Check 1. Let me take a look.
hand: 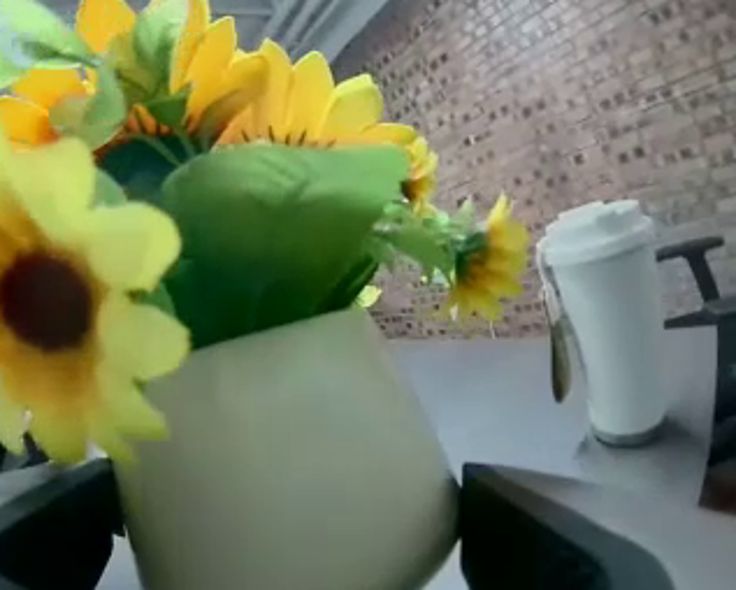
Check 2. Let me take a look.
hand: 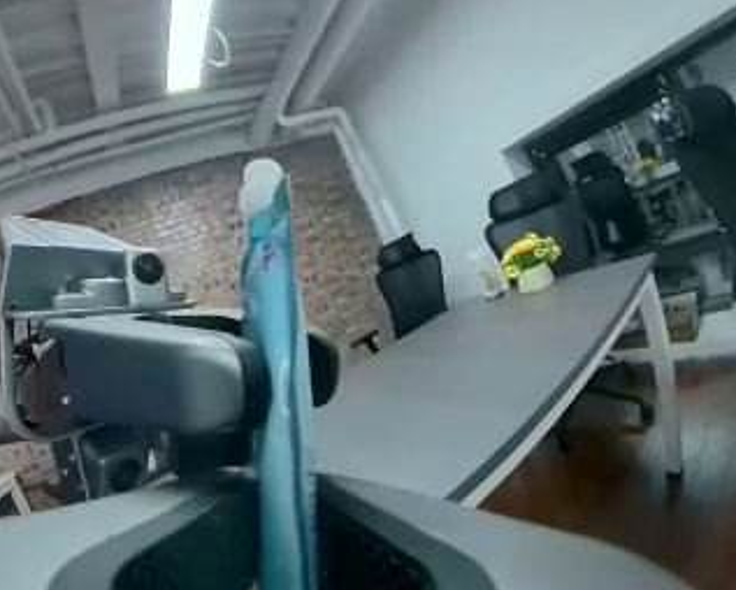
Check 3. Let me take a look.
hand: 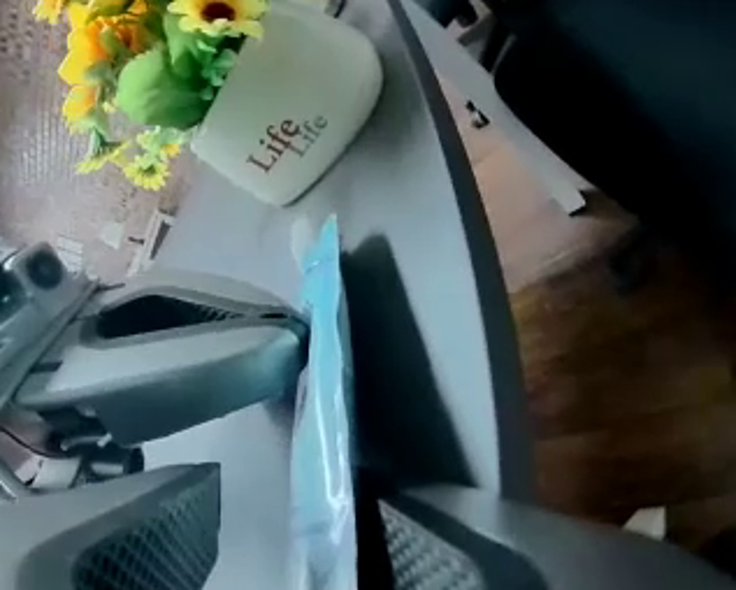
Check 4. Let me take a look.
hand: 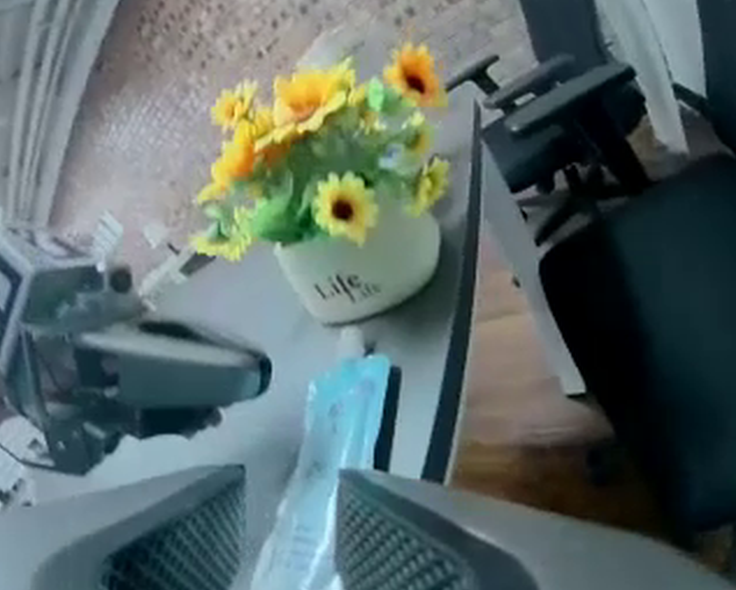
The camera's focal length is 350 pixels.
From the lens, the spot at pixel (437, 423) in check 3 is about 102 mm away.
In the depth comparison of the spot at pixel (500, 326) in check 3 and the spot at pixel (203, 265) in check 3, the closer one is the spot at pixel (500, 326) in check 3.
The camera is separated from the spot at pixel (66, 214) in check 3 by 2421 mm.
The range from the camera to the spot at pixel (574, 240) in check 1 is 247 mm.
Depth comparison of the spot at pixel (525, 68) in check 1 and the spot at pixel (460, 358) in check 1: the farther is the spot at pixel (525, 68) in check 1.
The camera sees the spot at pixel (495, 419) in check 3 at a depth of 90 mm.
